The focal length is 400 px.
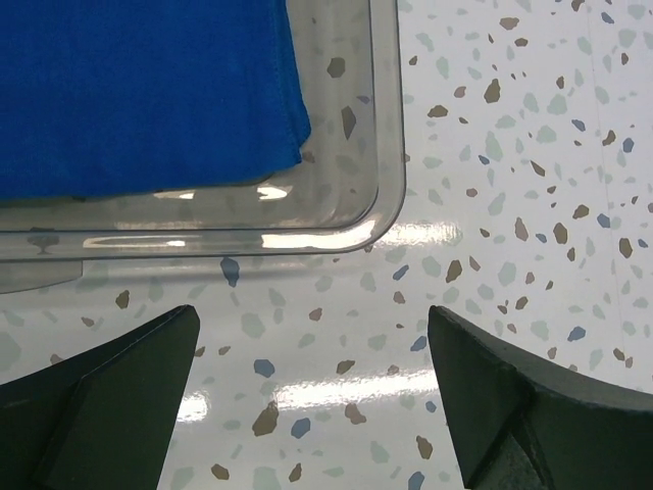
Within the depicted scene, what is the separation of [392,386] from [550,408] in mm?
249

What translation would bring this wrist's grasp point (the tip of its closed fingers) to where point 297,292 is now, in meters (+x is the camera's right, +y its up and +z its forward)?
(-0.018, -0.008, 0.146)

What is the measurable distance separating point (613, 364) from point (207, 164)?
380mm

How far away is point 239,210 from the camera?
290mm

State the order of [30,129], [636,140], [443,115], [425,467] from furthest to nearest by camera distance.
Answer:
[636,140]
[443,115]
[425,467]
[30,129]

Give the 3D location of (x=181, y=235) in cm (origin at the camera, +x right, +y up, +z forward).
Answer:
(-7.7, 0.7, 20.0)

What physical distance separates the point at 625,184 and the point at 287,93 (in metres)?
0.325

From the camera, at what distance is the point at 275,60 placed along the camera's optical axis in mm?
279

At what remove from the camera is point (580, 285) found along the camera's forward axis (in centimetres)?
34.9

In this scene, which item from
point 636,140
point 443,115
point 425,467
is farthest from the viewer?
point 636,140

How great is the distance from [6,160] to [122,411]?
9.05 inches

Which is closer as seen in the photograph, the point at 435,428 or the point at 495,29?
the point at 435,428

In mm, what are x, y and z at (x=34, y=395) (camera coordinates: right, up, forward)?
(-54, -27, 71)

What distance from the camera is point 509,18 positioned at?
0.359 metres

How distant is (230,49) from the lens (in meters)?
0.281

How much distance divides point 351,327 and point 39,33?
0.959ft

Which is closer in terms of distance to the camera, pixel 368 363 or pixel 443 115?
pixel 368 363

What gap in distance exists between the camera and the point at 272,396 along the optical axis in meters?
0.284

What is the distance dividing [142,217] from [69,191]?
45 millimetres

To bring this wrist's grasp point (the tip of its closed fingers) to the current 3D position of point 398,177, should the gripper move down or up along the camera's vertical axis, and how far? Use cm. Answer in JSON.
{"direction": "up", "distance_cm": 6.5}

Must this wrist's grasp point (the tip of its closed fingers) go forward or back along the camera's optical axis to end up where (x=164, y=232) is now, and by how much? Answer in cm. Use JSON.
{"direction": "forward", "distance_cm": 5.2}

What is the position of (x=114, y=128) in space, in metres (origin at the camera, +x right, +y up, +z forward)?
(-0.147, 0.081, 0.265)

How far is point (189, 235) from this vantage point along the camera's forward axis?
0.658 feet

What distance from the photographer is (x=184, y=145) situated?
0.900 feet

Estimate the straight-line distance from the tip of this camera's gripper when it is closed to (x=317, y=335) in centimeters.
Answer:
15.2

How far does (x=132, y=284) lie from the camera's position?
27.0 cm
